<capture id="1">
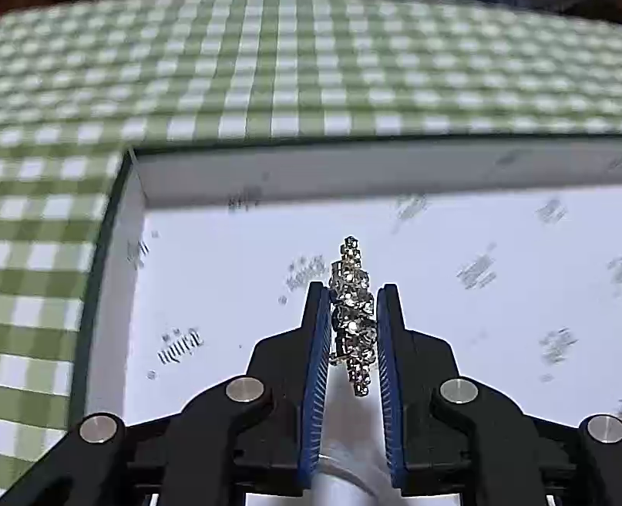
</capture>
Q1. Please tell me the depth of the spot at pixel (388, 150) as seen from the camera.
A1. 0.201 metres

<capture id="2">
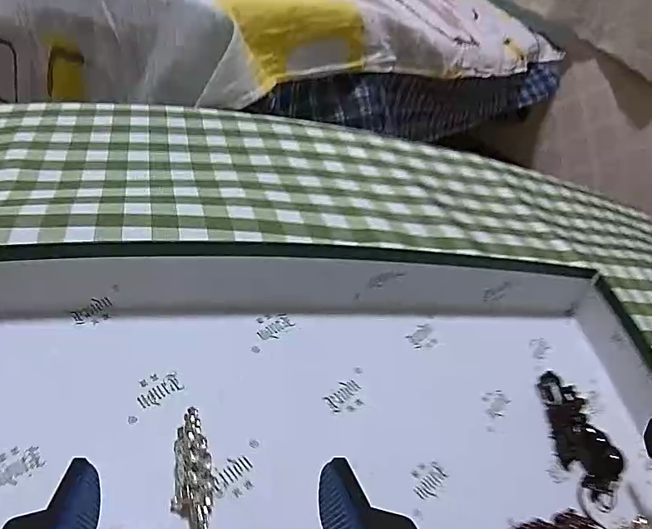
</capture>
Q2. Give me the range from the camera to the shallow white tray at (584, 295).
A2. 0.291 metres

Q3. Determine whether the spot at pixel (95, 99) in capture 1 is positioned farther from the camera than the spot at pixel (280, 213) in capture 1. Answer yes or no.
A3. yes

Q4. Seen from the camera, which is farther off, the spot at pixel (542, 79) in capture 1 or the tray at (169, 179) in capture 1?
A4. the spot at pixel (542, 79) in capture 1

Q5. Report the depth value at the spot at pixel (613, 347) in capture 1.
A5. 0.172 metres

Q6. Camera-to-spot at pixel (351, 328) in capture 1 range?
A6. 0.123 metres

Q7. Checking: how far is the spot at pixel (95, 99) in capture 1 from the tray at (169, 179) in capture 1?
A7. 0.130 metres

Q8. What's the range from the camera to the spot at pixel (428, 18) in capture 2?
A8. 0.875 metres

